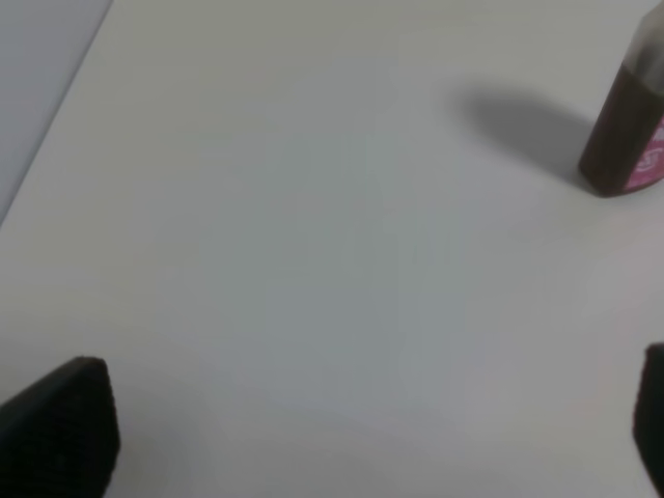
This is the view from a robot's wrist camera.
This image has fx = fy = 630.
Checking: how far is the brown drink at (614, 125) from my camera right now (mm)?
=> 314 millimeters.
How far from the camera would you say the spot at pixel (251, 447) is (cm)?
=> 27.5 centimeters.
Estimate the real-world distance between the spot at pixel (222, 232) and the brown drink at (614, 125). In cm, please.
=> 20.8 centimeters.
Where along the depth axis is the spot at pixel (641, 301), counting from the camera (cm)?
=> 31.3 centimeters.
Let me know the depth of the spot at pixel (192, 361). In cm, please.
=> 30.0 centimeters.
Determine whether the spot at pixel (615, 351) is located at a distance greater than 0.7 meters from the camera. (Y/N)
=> N.
